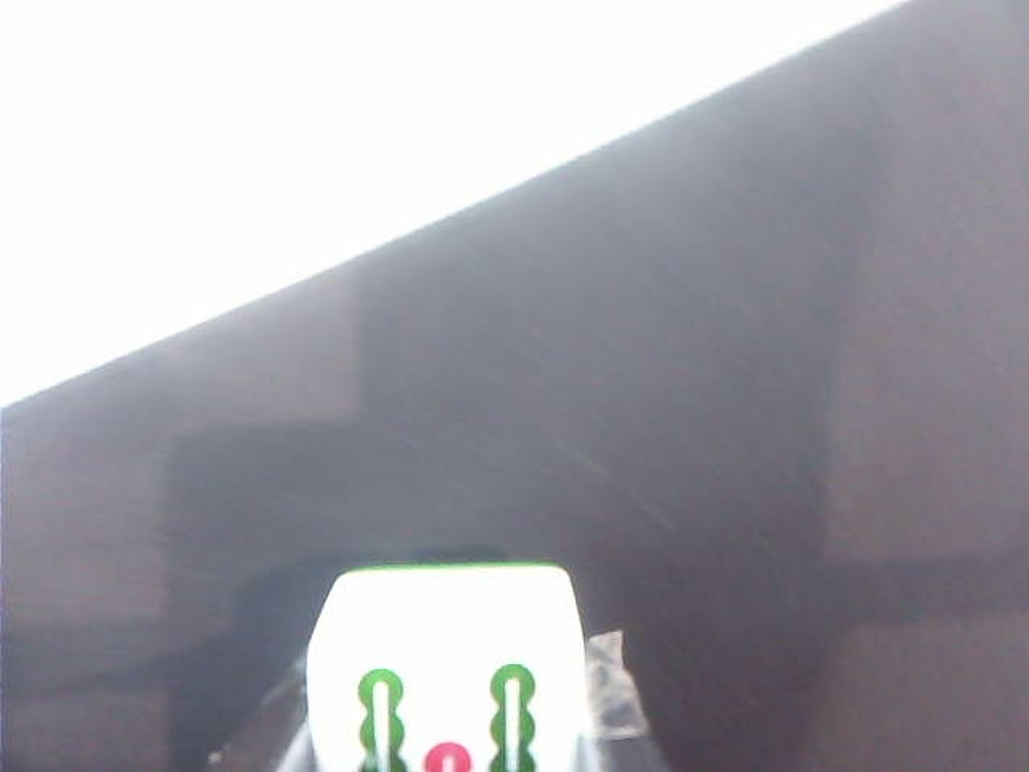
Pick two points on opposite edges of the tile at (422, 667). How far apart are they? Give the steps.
Real size ≈ 3.3 cm
Edges: (306, 667), (586, 667)
Size in the image = 586 - 306 = 280 px
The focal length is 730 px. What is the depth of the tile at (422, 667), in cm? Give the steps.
Distance = focal length × real size / size in the image = 730 × 3.3 / 280 = 8.6 cm
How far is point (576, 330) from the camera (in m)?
0.12
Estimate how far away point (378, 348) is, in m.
0.12
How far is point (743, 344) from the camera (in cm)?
12.2
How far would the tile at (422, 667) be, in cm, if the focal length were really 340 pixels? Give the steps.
Distance = focal length × real size / size in the image = 340 × 3.3 / 280 = 4.0 cm
